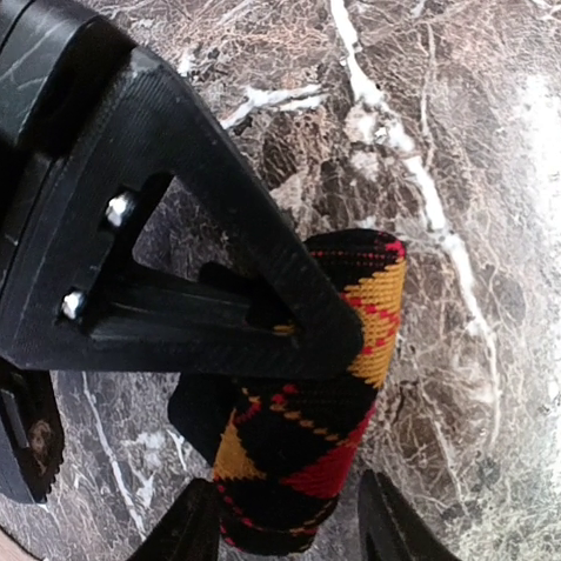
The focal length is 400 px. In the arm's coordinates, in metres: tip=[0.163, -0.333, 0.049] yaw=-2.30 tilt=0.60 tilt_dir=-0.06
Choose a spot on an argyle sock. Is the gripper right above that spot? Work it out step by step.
Argyle sock: at (313, 421)
Going straight down, the gripper lands at: (288, 494)
Offset right in the image ~ 0.006 m
Offset up in the image ~ 0.020 m
Image right, in the arm's axes = (cos(yaw), sin(yaw)) = (cos(-2.30), sin(-2.30)) = (-0.666, -0.746)
Image up, in the arm's axes = (-sin(yaw), cos(yaw)) = (0.746, -0.666)
Move = offset right * image right + offset up * image up = 0.006 * (-0.666, -0.746) + 0.020 * (0.746, -0.666) = (0.011, -0.018) m
New position = tip + move = (0.163, -0.333) + (0.011, -0.018) = (0.174, -0.351) m
Distance to move = sqrt(0.011**2 + (-0.018)**2) = 0.021 m
Lined up (within 0.02 m)? 0.021 >= 0.02, so no
